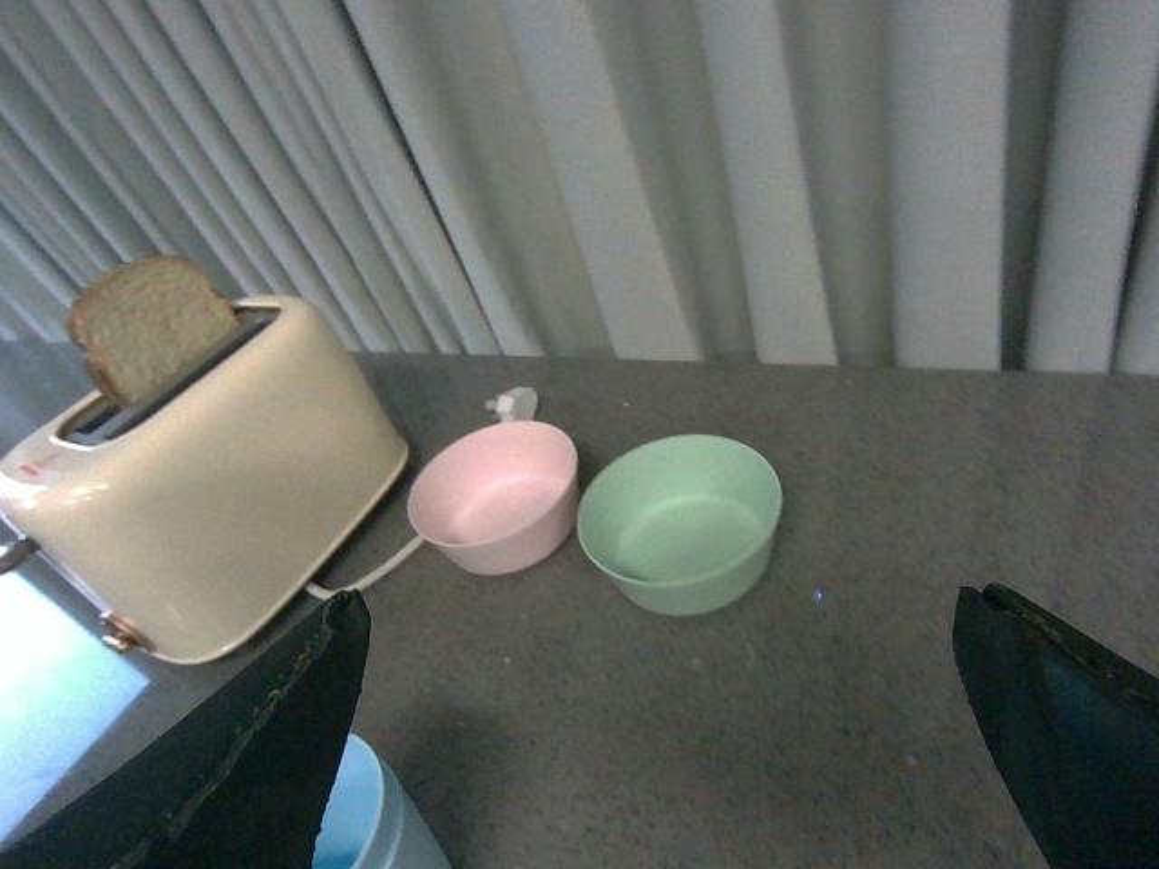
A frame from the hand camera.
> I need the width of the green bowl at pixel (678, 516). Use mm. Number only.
115
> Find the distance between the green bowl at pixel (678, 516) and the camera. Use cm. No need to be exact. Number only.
47
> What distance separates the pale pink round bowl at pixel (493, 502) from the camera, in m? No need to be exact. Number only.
0.53
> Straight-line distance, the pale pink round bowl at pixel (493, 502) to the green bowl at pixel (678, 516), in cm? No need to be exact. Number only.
14
